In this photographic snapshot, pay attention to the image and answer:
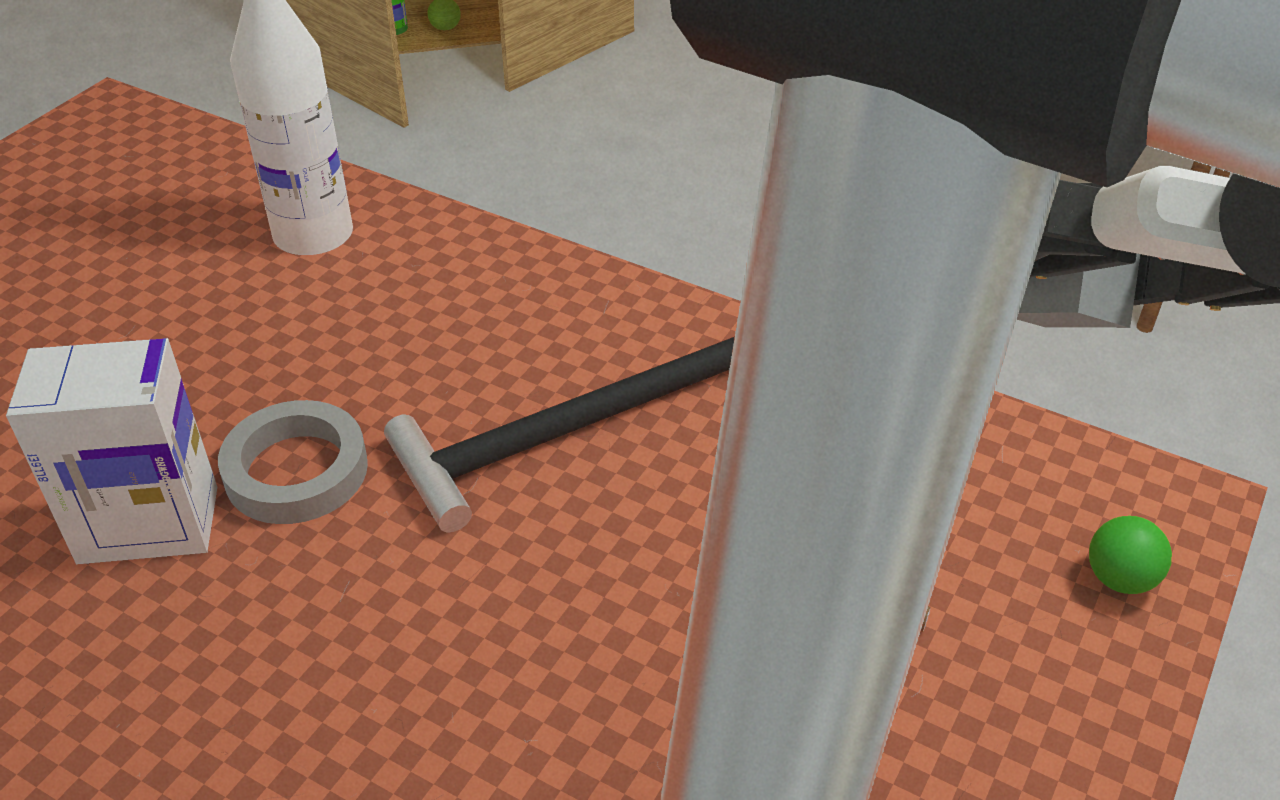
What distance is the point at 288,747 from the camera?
0.843 m

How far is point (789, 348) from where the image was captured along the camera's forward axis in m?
0.325

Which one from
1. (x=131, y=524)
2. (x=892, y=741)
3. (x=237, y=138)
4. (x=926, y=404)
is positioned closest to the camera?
(x=926, y=404)

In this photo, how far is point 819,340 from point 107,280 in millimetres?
1027

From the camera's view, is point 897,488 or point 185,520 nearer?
point 897,488

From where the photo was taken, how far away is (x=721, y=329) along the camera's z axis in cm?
114.3

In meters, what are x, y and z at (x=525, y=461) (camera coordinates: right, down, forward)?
(-0.090, 0.049, 1.027)

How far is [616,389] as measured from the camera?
1050 mm

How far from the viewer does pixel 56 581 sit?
0.941 meters

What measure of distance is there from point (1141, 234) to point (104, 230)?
1052mm

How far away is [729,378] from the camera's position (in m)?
0.367

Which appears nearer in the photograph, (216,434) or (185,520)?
(185,520)

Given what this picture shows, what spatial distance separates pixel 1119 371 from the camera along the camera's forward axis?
2194 mm

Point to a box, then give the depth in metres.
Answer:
(115, 449), 0.877 metres

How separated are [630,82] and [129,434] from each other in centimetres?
215.5

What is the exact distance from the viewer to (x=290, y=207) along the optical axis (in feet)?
3.877

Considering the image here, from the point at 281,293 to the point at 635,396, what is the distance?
1.171 feet

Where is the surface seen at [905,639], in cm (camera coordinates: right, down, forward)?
(7.8, 7.1, 38.4)
